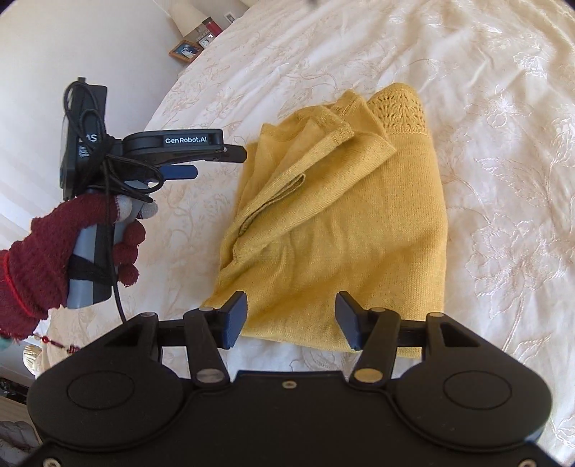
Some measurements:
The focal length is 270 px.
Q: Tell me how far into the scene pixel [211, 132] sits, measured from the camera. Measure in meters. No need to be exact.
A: 0.20 meters
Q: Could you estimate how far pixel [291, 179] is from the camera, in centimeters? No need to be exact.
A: 21 centimeters
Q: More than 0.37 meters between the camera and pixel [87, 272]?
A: no
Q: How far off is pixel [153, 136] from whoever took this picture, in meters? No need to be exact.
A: 0.18 meters
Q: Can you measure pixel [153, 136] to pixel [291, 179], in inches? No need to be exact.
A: 5 inches
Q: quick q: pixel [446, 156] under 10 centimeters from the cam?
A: no
